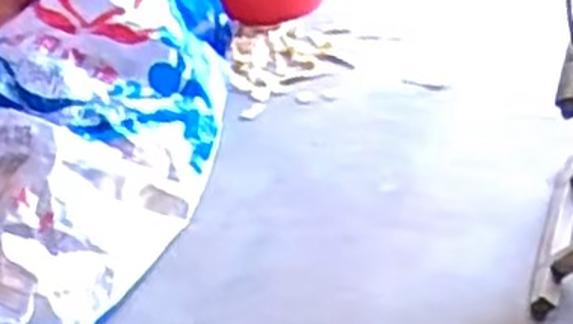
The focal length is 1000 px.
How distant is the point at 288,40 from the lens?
1782 mm

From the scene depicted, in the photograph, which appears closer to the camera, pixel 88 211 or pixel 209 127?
pixel 88 211

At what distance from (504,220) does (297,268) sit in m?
0.302

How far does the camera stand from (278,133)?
5.193 ft

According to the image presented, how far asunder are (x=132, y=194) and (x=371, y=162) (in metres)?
0.394

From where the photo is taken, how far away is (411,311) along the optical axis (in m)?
1.218

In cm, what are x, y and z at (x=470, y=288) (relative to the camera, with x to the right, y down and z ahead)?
(22.6, 15.5, 125.1)

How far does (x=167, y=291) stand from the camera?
1251 mm

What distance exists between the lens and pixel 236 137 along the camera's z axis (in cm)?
156.6

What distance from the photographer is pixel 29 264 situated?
1.150 meters

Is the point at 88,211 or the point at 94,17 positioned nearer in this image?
the point at 88,211

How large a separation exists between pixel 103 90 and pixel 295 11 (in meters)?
0.747

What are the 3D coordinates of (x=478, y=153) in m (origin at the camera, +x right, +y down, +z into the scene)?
(0.292, -0.013, 1.542)

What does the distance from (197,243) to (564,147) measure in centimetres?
54.8

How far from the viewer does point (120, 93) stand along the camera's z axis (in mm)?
1390

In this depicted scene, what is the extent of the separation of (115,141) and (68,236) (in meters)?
0.189

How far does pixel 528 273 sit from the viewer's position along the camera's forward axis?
1.281 m

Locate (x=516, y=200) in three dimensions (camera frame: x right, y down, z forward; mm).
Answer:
(321, 54, 1421)

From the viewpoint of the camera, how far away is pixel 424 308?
4.012 ft

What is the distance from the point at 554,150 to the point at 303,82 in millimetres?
437
